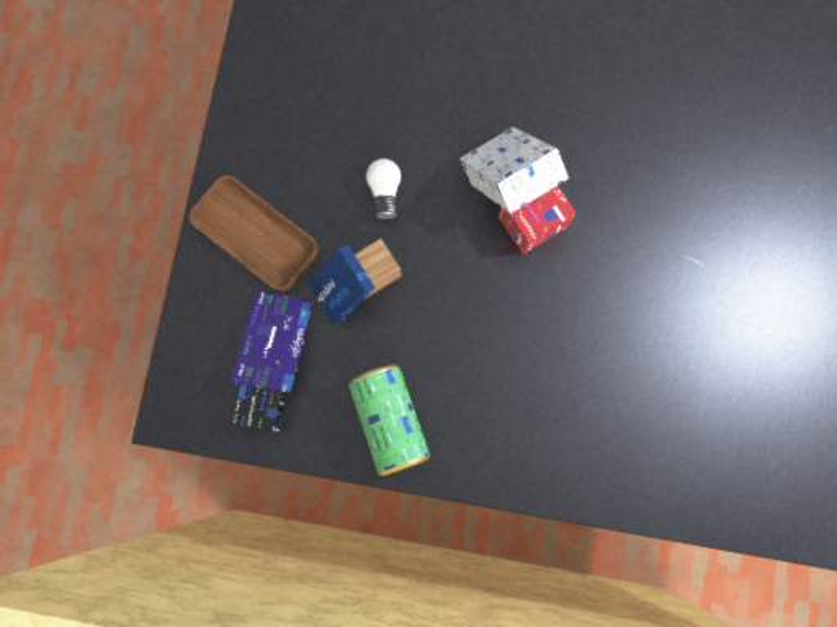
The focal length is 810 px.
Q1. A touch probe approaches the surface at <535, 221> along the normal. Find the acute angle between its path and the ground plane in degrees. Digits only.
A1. 90

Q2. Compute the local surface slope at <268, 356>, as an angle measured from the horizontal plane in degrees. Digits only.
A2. 17

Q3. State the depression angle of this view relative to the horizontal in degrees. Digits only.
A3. 80

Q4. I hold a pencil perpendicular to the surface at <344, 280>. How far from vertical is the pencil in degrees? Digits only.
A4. 50

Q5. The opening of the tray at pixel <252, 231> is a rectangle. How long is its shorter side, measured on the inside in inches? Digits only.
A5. 3.0

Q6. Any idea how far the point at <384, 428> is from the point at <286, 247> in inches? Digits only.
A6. 11.0

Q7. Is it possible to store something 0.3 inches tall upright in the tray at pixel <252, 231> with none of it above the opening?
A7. Yes.

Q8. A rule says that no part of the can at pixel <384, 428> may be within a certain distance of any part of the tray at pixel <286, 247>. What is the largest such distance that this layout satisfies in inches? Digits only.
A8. 5.9

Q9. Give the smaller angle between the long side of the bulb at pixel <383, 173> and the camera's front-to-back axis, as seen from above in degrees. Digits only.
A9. 1

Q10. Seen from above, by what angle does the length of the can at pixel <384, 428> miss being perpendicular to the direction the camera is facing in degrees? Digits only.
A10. 71

